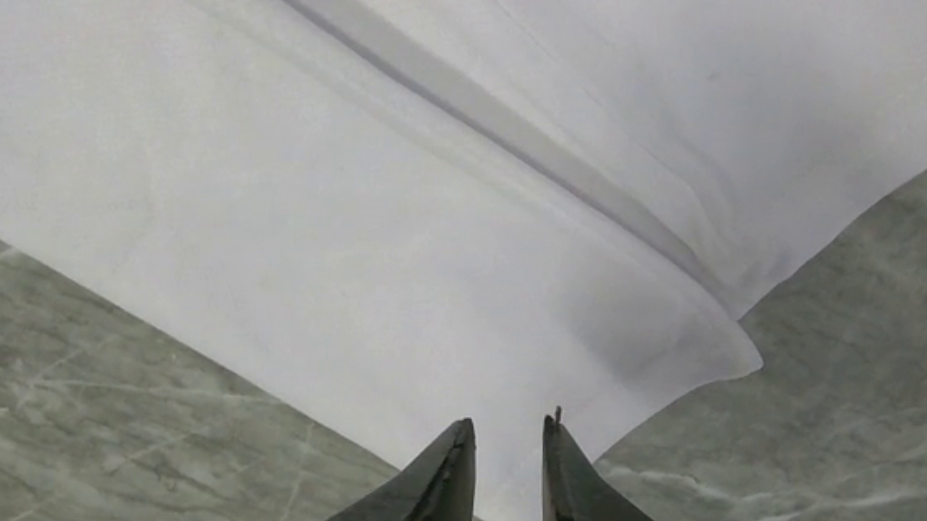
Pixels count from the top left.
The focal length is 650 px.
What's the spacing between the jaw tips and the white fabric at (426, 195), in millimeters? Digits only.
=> 71
